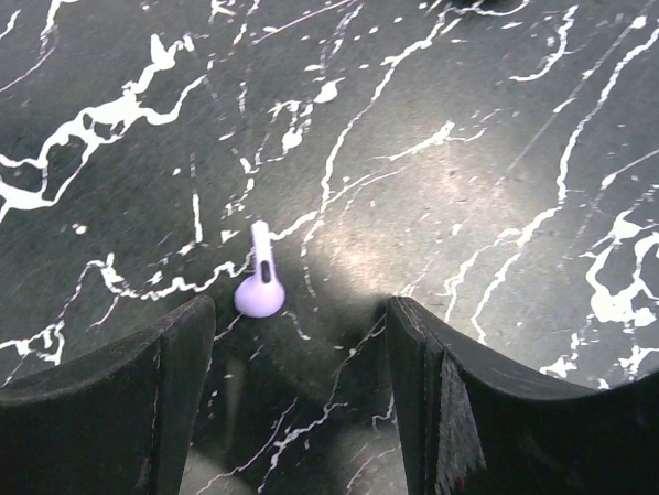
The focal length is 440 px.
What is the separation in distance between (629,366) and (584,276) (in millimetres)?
38

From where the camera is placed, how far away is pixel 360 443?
153mm

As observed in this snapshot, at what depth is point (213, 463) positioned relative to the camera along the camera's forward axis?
149 mm

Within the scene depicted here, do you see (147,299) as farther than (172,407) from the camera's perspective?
Yes

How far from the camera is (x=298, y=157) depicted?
15.9 cm

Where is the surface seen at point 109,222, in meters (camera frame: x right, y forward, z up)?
(-0.078, 0.153, 0.009)

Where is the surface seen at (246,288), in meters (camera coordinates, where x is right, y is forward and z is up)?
(-0.028, 0.145, -0.014)

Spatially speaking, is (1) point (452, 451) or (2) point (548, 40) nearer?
(1) point (452, 451)

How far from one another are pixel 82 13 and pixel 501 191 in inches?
6.66

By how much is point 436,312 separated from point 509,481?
9.8 centimetres

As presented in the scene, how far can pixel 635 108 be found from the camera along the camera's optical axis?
170 mm

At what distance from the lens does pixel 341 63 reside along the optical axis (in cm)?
16.3

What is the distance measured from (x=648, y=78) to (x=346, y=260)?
0.458 feet

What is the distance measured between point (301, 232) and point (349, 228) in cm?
1.8

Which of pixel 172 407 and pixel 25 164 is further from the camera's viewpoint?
pixel 25 164

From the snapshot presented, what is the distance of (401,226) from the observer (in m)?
0.16

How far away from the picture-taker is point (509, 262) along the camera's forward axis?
16.2 centimetres

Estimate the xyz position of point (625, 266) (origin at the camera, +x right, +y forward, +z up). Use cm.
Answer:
(11.3, 16.5, -0.7)

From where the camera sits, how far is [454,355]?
0.293 feet

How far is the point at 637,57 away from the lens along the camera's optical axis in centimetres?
17.2

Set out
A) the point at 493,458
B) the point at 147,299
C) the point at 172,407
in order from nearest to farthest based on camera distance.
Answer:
the point at 493,458, the point at 172,407, the point at 147,299

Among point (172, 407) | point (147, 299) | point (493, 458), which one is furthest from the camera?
point (147, 299)

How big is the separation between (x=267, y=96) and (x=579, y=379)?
0.16 meters
